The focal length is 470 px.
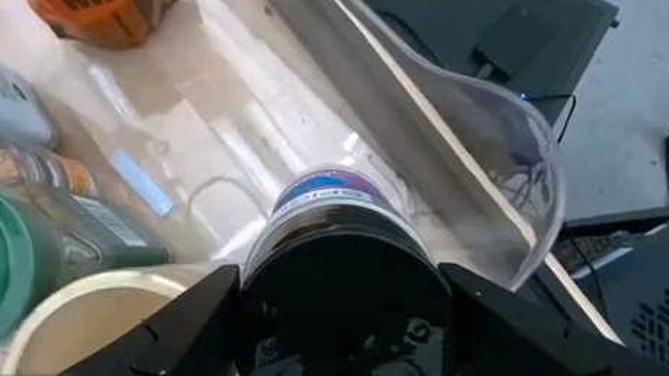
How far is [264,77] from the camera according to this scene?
0.232m

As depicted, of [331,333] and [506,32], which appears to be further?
[506,32]

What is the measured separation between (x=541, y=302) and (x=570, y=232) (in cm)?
53.7

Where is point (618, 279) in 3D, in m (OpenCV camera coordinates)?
(0.303, 0.098, 0.530)

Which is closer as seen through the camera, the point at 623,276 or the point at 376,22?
the point at 376,22

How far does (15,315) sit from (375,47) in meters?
0.171

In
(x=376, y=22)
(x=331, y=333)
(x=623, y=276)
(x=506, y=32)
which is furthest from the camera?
(x=506, y=32)

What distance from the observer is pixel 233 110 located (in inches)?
9.02

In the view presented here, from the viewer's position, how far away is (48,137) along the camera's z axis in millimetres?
205

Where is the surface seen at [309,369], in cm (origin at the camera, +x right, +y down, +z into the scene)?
(-0.5, 3.4, 8.6)

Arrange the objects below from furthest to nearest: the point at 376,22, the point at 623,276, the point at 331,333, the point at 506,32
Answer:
1. the point at 506,32
2. the point at 623,276
3. the point at 376,22
4. the point at 331,333

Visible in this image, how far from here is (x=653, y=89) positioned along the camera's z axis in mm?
1094

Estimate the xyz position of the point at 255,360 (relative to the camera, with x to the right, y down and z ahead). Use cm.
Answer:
(-1.5, 3.2, 8.6)

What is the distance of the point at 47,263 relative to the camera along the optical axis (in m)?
0.112

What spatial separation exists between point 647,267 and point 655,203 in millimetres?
632

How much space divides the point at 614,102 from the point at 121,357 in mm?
1217

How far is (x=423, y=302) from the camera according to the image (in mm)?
86

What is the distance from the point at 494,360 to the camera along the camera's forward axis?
8.0 centimetres

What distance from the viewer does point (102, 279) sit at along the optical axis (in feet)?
0.348

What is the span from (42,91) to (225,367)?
20.6 cm

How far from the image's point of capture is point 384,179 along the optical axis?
0.748 feet

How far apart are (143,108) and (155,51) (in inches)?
1.16

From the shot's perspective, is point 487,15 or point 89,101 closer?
point 89,101
